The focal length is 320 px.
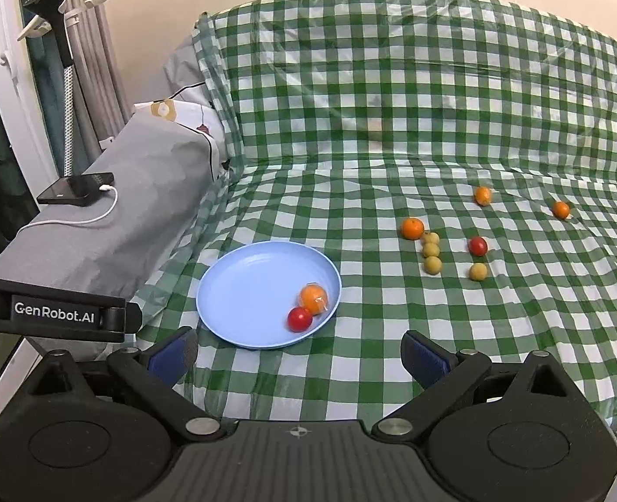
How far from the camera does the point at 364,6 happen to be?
0.588 m

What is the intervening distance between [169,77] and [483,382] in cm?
87.6

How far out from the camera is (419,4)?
565 millimetres

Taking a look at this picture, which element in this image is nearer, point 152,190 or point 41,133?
point 152,190

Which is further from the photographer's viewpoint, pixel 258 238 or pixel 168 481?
pixel 258 238

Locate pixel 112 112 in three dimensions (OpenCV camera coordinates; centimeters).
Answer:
(-67.4, -48.4, 91.4)

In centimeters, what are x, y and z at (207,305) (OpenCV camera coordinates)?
(-13.8, 7.5, 43.1)

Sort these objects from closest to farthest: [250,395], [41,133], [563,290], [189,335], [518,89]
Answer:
1. [189,335]
2. [250,395]
3. [563,290]
4. [518,89]
5. [41,133]

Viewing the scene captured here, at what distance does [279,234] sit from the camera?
0.568m

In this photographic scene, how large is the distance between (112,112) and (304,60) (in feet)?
2.339

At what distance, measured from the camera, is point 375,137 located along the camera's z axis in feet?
2.437

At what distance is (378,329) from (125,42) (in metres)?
1.189

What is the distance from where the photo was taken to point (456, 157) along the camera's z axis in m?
0.729

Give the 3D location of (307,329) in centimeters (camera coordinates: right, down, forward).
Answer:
(-0.1, 9.8, 40.4)

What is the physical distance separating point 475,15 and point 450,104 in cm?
25.0

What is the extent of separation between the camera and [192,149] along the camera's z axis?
61.9 cm

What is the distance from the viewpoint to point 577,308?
370 mm

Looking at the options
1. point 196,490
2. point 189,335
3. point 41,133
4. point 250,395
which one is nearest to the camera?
point 196,490

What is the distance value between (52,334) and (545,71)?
97.1cm

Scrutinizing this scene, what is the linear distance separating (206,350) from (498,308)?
0.401 meters

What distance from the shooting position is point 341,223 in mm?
583

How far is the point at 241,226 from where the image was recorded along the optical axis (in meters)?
0.563

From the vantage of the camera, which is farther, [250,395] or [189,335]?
[250,395]
